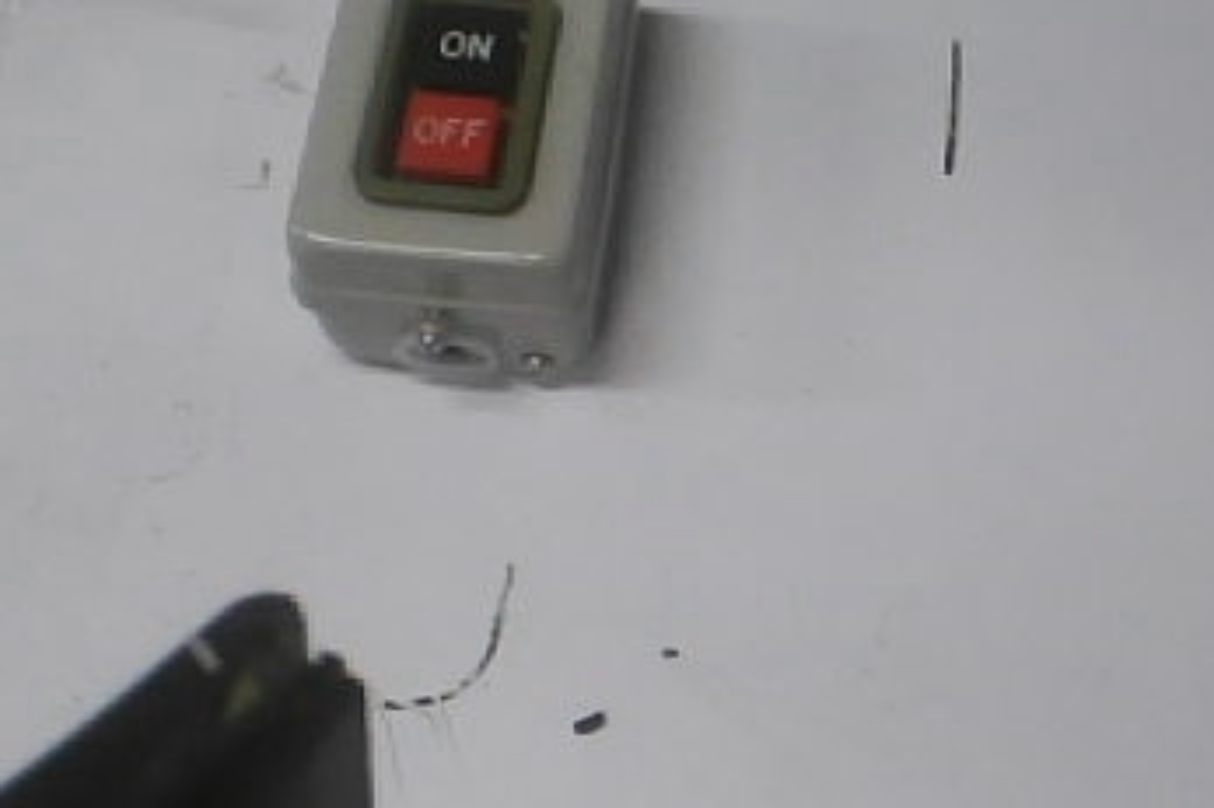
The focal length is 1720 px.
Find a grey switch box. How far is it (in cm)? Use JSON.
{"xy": [456, 169], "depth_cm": 32.6}
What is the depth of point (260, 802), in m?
0.099
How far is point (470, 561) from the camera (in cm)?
34.3
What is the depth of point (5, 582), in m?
0.337
